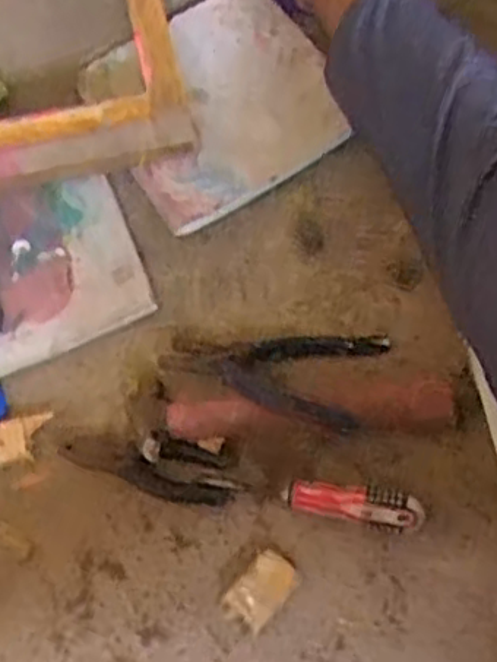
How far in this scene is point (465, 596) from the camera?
2.129 feet

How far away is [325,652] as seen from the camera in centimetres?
64.3

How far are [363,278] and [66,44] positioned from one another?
0.470 meters

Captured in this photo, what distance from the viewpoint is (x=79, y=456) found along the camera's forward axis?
28.10 inches

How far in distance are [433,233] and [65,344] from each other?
0.332 metres

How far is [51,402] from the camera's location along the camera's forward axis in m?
0.729

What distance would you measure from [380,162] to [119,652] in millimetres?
481

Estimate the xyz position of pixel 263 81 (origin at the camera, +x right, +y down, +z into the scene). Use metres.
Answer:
(0.016, -0.258, 0.884)

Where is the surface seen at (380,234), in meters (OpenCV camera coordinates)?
(0.120, -0.088, 0.783)

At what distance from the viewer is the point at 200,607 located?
663mm

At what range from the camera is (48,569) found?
684mm

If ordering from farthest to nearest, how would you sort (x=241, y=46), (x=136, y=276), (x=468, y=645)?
(x=241, y=46) → (x=136, y=276) → (x=468, y=645)

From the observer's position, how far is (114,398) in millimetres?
728

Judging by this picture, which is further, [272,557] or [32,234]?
[32,234]

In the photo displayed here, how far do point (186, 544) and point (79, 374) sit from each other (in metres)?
0.171

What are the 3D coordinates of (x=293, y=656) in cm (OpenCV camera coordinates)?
(3.3, 24.0, 64.3)

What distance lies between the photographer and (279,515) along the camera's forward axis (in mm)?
684

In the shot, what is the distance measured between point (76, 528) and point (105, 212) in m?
0.286

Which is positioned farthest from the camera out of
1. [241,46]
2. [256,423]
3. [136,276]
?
[241,46]

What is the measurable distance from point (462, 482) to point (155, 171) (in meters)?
0.390

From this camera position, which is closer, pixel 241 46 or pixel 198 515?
pixel 198 515

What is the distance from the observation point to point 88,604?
670 millimetres

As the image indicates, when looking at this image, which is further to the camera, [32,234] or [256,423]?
[32,234]
